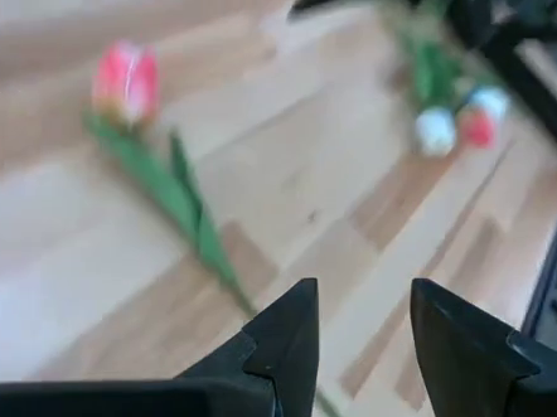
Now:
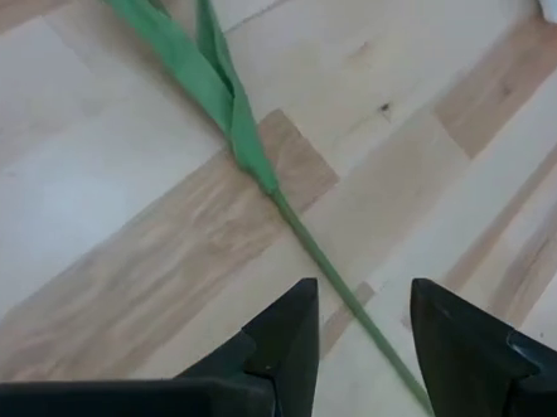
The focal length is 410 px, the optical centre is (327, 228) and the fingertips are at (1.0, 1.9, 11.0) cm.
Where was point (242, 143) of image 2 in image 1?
[208, 243]
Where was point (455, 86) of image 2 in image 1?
[362, 202]
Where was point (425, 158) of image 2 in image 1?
[345, 253]
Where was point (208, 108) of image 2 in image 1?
[180, 218]
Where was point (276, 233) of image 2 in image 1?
[233, 314]
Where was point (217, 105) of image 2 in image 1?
[187, 216]
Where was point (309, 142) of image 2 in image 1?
[258, 245]
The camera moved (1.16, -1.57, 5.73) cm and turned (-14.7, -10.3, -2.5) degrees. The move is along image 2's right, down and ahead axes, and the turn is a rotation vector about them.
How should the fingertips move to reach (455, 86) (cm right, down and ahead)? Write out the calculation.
Match in image 1: (362, 202)
Lens distortion: small
With the camera's turn undone = (362, 202) rotated by (14.7, 10.3, 2.5) degrees = (446, 93)
Disparity in x = 446 - 455 = -9 px, too small to triangulate
Depth ≈ 24.3 cm
Right of the camera = (x - centre x) · depth / focal length = (455 - 327) · 24.3 / 410 = 7.6 cm
Down from the camera = (y - centre y) · depth / focal length = (86 - 228) · 24.3 / 410 = -8.4 cm
From the fingertips = (right, down, depth) - fingertips = (7.6, -8.4, 24.3) - (1.0, 1.9, 11.0) = (6.6, -10.3, 13.3) cm
Would closing now pinch that exact spot? no
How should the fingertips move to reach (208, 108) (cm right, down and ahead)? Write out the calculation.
Match in image 1: (180, 218)
Lens distortion: small
With the camera's turn undone = (180, 218) rotated by (14.7, 10.3, 2.5) degrees = (258, 108)
Disparity in x = 258 - 208 = 50 px
Pixels from centre = 258 - 327 = -69 px
Depth = (focal length · move right - pixels from centre · move ahead) / disparity = (410 · 1.16 - (-69) · 5.73) / 50 = (475.6 - (-395.37)) / 50 = 870.97 / 50 = 17.4 cm
Right of the camera = (x - centre x) · depth / focal length = (208 - 327) · 17.4 / 410 = -5.1 cm
Down from the camera = (y - centre y) · depth / focal length = (108 - 228) · 17.4 / 410 = -5.1 cm
From the fingertips = (right, down, depth) - fingertips = (-5.1, -5.1, 17.4) - (1.0, 1.9, 11.0) = (-6.1, -7.0, 6.4) cm
Would closing now pinch that exact spot? no
